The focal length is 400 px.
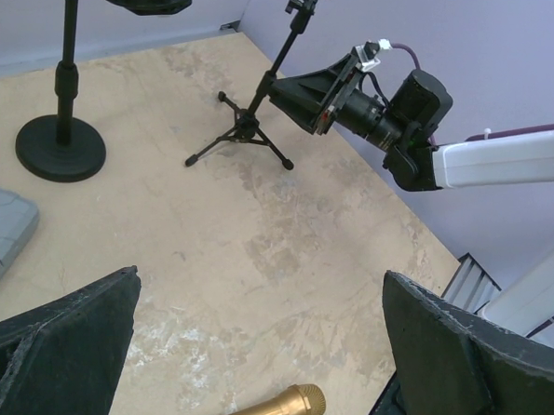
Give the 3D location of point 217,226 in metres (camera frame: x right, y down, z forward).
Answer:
(-0.089, 0.029, 0.601)

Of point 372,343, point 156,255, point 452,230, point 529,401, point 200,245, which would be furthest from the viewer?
point 452,230

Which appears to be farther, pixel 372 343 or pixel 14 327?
pixel 372 343

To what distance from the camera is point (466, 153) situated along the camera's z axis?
0.489 metres

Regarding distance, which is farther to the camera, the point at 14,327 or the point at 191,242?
the point at 191,242

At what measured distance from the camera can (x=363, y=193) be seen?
799 millimetres

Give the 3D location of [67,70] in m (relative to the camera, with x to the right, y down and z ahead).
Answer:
(-0.233, -0.153, 0.447)

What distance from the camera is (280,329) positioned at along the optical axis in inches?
21.82

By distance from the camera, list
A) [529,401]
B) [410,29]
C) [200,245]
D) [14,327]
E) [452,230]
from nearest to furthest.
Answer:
[529,401] → [14,327] → [200,245] → [410,29] → [452,230]

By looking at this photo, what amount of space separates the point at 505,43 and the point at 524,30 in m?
0.031

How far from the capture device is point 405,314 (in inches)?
4.77

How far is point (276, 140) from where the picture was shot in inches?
30.25

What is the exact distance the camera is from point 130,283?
5.38 inches

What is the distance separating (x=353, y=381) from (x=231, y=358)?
18.4 centimetres

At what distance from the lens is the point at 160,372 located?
1.500ft

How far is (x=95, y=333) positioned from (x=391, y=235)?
0.714m

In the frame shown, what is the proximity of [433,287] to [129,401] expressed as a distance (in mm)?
553

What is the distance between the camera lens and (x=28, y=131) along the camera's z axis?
530mm

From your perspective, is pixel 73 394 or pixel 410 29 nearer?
pixel 73 394

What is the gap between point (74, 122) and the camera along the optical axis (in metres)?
0.569

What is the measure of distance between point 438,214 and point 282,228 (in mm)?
375

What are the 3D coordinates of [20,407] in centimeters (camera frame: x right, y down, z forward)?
(-5.0, 3.9, 7.7)

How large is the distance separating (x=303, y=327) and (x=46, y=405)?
51.0 cm
